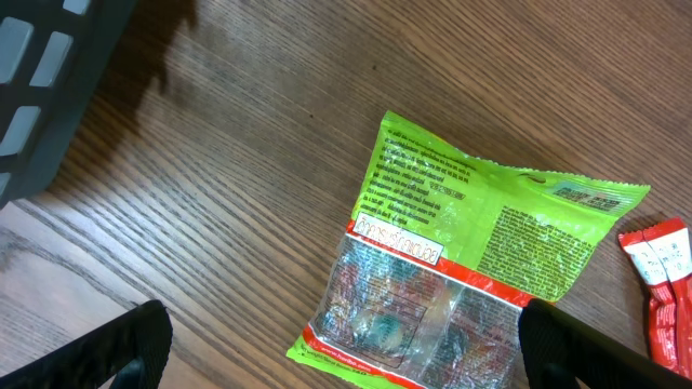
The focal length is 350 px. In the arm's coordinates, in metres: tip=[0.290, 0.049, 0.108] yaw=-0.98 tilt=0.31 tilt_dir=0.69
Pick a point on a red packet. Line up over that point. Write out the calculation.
Red packet: at (666, 237)
Going straight down, the gripper lands at: (351, 228)
Offset right in the image ≈ 0.184 m
Offset up in the image ≈ -0.004 m
Image right, in the arm's axes = (cos(yaw), sin(yaw)) = (cos(-0.98), sin(-0.98)) = (0.557, -0.830)
Image up, in the arm's axes = (-sin(yaw), cos(yaw)) = (0.830, 0.557)
Move = offset right × image right + offset up × image up = 0.184 × (0.557, -0.830) + (-0.004) × (0.830, 0.557) = (0.099, -0.155) m
Target = tip + move = (0.290, 0.049) + (0.099, -0.155) = (0.389, -0.106) m
Distance to move = √(0.099² + (-0.155)²) = 0.184 m
Lined up already (within 0.02 m)? 0.184 ≥ 0.02, so no
